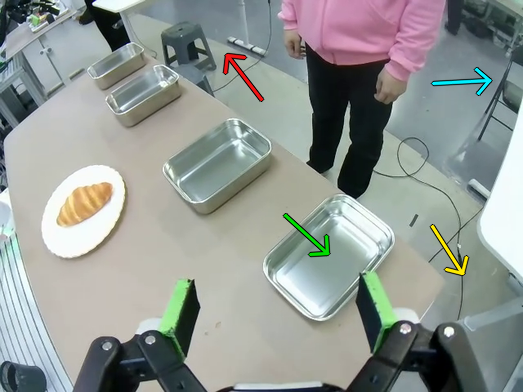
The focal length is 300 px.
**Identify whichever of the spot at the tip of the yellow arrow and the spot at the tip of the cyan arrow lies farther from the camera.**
The spot at the tip of the cyan arrow, it's more distant.

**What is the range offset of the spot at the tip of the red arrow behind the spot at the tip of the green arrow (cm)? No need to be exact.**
Around 199 cm, I think.

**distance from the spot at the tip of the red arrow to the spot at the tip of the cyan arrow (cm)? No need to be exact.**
About 255 cm, straight-line.

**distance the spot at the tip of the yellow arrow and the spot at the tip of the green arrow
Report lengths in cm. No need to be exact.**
Just about 127 cm.

